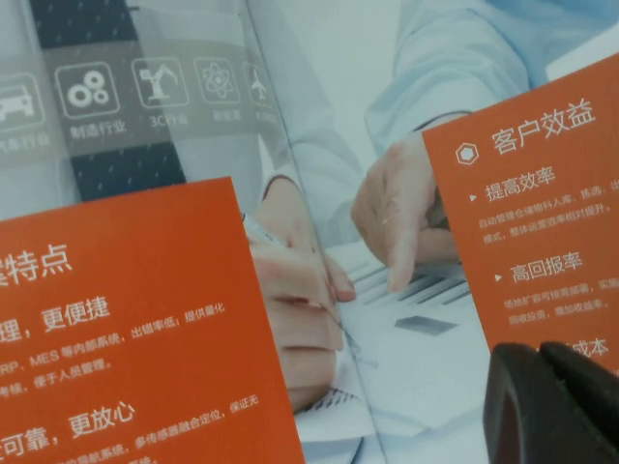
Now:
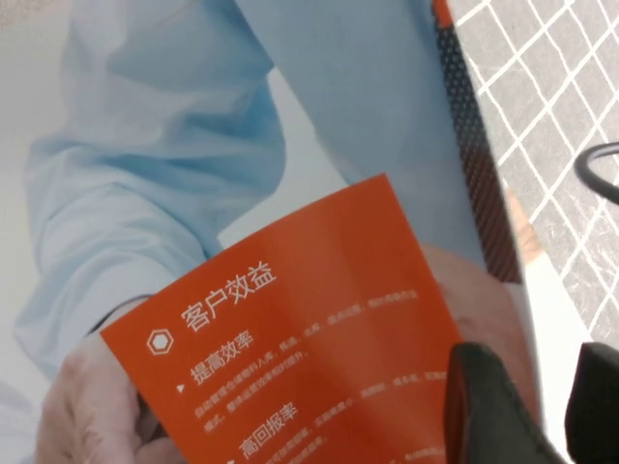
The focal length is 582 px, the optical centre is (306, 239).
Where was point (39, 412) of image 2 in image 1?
[362, 178]
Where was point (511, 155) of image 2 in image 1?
out of view
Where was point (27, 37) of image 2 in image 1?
out of view
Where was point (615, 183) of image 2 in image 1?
out of view
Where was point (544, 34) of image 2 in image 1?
out of view
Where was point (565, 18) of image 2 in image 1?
out of view
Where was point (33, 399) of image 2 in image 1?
[361, 169]
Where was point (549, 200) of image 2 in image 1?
out of view
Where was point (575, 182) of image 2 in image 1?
out of view
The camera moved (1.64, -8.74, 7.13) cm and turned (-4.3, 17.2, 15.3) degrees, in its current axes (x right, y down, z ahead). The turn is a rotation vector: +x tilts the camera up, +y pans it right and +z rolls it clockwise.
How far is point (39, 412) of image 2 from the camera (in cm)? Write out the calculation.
Same point in image 1: (362, 178)
Lens distortion: small
With the camera's turn undone = (362, 178) rotated by (4.3, -17.2, -15.3) degrees = (162, 143)
Parallax in y = 143 - 412 = -269 px
Pixels from centre = 143 - 239 = -96 px
Depth = (focal length * move down - pixels from centre * move ahead) / parallax = (582 * (-8.74) - (-96) * 7.13) / (-269) = (-5086.68 - (-684.48)) / (-269) = -4402.2 / (-269) = 16.4 cm
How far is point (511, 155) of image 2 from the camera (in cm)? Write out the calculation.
Same point in image 1: out of view, so can't triangulate
Estimated depth: about 33.8 cm
